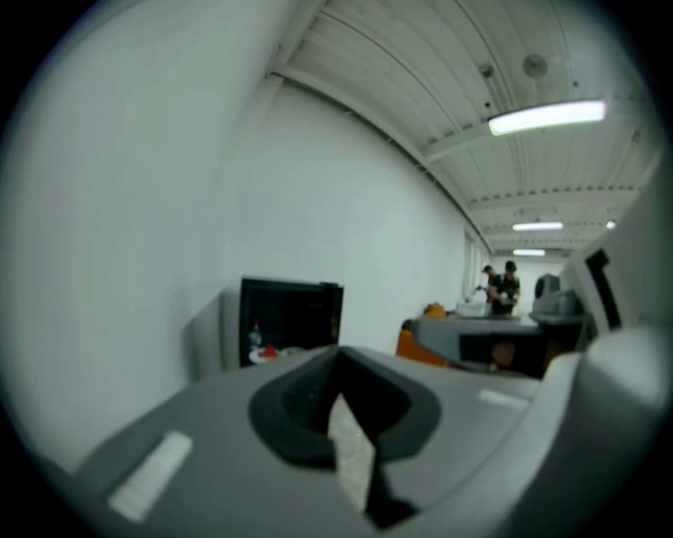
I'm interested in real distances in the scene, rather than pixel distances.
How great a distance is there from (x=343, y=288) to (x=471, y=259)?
4.22m

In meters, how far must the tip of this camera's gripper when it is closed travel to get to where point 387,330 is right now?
1.59

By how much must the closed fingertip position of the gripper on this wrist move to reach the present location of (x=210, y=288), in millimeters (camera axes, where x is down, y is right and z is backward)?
(50, -703, -615)

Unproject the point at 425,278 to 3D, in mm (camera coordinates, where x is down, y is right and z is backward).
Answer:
(121, 1123, -1886)

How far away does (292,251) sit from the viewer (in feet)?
3.23

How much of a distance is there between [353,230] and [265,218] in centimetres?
67.1

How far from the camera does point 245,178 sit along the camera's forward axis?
2.626 feet

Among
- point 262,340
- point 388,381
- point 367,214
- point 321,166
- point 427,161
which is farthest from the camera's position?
point 427,161

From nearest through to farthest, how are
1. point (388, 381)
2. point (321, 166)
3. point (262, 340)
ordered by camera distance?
point (388, 381) < point (262, 340) < point (321, 166)

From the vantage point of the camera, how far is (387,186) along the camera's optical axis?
147.3 cm

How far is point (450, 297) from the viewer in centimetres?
244.1

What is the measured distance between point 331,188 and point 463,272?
320.3cm

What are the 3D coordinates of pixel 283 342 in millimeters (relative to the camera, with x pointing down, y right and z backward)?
(431, -325, -863)

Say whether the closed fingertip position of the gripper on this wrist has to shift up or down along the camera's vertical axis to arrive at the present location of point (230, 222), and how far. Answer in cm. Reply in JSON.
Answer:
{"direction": "up", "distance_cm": 32.3}

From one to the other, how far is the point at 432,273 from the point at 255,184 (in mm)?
2236

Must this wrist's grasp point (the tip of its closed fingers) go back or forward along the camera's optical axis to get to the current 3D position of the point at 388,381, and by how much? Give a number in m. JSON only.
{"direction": "back", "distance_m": 0.048}

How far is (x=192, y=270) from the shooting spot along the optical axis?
0.67 m

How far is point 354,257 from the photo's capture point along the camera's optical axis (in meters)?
1.26

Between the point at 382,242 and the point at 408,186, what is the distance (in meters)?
0.90

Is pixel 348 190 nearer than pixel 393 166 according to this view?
Yes

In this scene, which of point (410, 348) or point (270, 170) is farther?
point (410, 348)

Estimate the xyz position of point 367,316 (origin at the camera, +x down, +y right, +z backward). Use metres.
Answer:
(0.419, 0.259, -1.353)

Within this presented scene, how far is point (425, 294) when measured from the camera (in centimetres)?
190.4

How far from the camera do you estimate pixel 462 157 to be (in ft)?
5.20

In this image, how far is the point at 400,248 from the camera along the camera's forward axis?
157.9cm

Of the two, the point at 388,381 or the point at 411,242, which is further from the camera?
the point at 411,242

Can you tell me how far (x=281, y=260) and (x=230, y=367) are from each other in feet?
2.45
